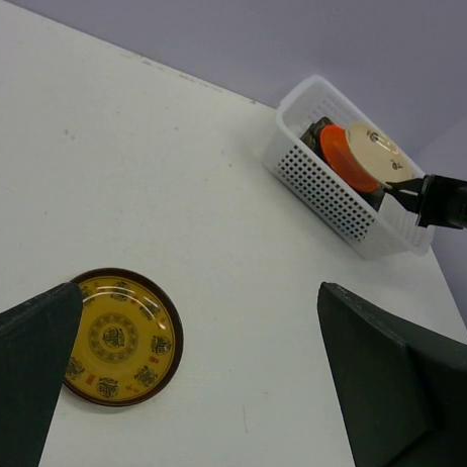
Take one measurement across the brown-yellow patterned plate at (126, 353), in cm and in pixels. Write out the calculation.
True size ≈ 14.4 cm
Edge pixels: (120, 405), (131, 272)
Size in pixels = √((131 − 120)² + (405 − 272)²) = 133 px
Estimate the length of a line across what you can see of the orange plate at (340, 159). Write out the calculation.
True size ≈ 13.7 cm
Edge pixels: (324, 127), (364, 192)
Size in pixels = √((364 − 324)² + (192 − 127)²) = 76 px
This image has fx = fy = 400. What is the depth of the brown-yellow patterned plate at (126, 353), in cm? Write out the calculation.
Depth = focal length × true size ÷ size in pixels = 400 × 14.4 ÷ 133 = 43.3 cm
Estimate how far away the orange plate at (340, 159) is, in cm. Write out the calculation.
Depth = focal length × true size ÷ size in pixels = 400 × 13.7 ÷ 76 = 72.1 cm
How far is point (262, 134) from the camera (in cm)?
75.3
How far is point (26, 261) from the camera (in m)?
0.415
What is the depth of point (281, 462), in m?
0.447
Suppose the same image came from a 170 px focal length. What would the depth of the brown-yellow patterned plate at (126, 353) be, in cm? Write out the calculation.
Depth = focal length × true size ÷ size in pixels = 170 × 14.4 ÷ 133 = 18.4 cm
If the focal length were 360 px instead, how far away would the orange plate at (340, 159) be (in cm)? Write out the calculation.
Depth = focal length × true size ÷ size in pixels = 360 × 13.7 ÷ 76 = 64.9 cm
